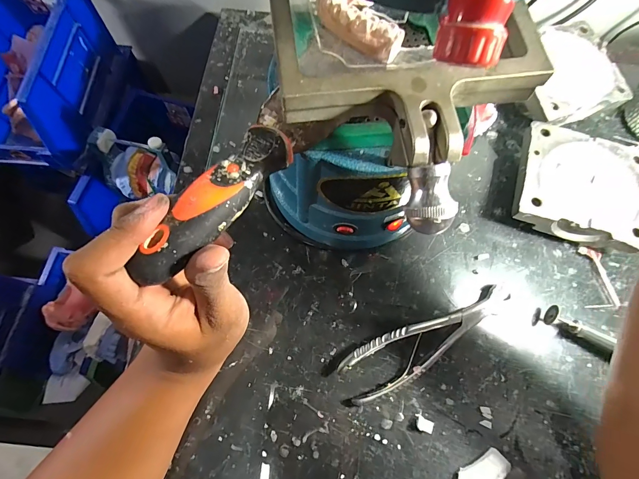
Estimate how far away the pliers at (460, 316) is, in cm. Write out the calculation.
Opposite edges: (336, 371), (505, 288)
Real size across the view ≈ 18.1 cm
Size in the image = √((505 − 336)² + (371 − 288)²) = 188 px
Focal length ≈ 330 px
Distance from the camera = focal length × real size / size in the image = 330 × 18.1 / 188 = 31.8 cm
